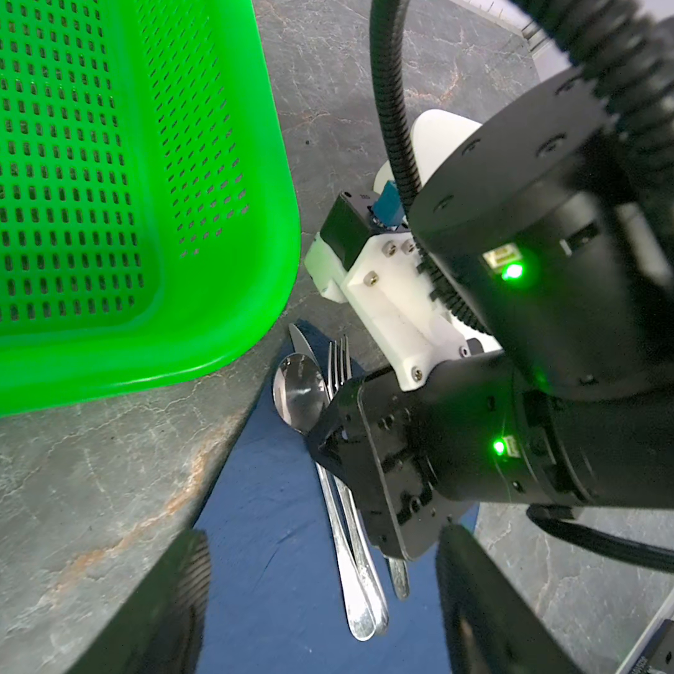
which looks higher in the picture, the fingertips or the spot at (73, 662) In the picture, the fingertips appear higher than the spot at (73, 662).
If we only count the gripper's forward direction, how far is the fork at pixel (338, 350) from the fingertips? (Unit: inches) It's 7.8 in.
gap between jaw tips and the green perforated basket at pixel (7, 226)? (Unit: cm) My estimate: 21.0 cm.
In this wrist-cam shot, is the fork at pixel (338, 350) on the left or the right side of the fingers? From what I can see, right.
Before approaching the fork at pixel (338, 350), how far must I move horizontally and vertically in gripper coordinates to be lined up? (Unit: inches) In the gripper's own frame, pointing the fingers straight at the fork at pixel (338, 350) calls for a shift of 0.8 in to the right and 2.7 in down.
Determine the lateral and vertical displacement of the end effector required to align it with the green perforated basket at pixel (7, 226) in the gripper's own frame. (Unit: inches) Move 5.9 in to the left and 1.2 in up.
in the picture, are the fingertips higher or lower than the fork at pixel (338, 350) In the picture, the fingertips appear lower than the fork at pixel (338, 350).
